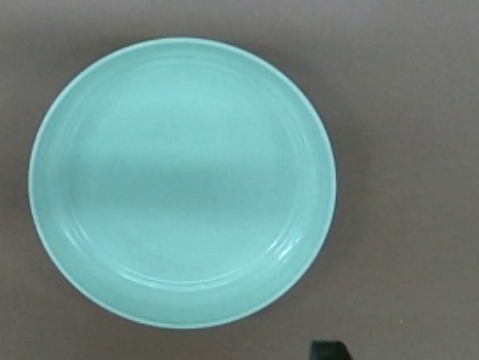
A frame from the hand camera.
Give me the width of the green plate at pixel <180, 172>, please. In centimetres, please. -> 19.6
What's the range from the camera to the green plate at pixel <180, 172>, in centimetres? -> 45.6
